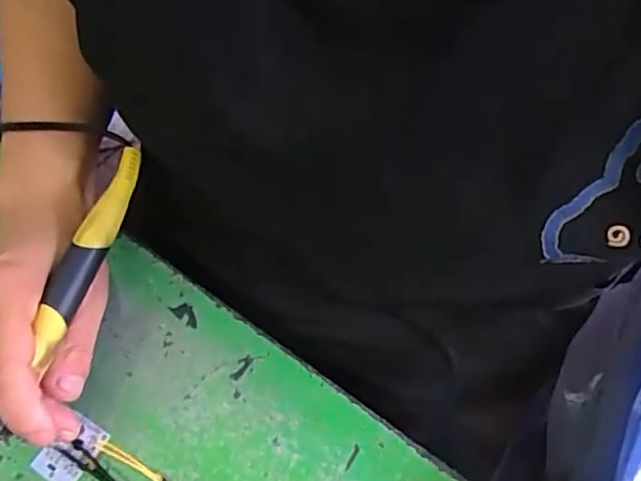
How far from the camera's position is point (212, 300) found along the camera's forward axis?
1.163ft

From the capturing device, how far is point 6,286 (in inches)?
10.94

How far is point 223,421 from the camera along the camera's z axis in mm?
323

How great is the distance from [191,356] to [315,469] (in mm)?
89

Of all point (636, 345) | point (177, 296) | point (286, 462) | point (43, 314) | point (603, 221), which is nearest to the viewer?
point (603, 221)

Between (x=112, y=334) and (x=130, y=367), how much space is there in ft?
0.071

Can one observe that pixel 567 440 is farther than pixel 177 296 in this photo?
Yes

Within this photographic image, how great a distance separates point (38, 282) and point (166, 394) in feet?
0.291

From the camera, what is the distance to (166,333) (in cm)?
34.4

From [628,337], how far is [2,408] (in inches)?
15.81

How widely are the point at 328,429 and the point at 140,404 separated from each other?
0.098 metres

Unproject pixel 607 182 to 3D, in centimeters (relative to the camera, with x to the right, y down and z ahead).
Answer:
(9.6, -1.9, 20.4)

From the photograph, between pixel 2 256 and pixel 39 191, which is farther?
pixel 39 191

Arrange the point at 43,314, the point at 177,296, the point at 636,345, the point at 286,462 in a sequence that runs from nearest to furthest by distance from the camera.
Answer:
the point at 43,314
the point at 286,462
the point at 177,296
the point at 636,345

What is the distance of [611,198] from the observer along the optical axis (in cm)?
20.5

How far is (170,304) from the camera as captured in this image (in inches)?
13.88

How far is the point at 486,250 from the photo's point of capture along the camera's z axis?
0.234 m

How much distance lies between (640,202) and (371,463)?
0.615ft

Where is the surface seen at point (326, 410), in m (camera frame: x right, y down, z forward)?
(0.003, 0.089, 0.327)

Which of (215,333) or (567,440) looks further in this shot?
(567,440)

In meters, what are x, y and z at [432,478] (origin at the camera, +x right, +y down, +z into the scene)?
(0.056, 0.119, 0.312)

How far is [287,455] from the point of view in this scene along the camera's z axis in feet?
1.037

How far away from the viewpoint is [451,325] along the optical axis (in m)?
0.381
